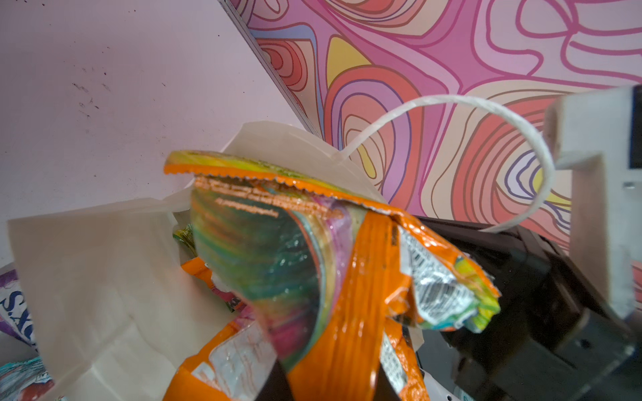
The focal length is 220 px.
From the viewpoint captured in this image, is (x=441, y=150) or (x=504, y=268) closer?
(x=504, y=268)

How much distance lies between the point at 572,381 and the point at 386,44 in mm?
433

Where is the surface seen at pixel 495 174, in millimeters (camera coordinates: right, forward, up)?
(297, 386, 36)

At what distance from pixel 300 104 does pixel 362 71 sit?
7.95 inches

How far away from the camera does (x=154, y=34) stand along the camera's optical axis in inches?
15.43

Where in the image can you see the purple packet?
[13, 312]

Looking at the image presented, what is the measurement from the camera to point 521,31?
28.3cm

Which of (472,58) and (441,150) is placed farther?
(441,150)

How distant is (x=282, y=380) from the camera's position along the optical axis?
6.0cm

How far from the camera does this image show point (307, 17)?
451 millimetres

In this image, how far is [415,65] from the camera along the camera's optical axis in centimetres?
37.6

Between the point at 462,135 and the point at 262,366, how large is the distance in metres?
0.431

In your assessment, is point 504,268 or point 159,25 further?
point 159,25

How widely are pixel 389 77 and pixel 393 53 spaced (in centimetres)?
3.6

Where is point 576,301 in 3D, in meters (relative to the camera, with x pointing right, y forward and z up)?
(0.105, 0.092, -0.040)

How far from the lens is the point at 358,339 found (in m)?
0.060

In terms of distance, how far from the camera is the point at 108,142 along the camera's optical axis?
1.048 ft

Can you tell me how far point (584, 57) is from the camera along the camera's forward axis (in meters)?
0.263
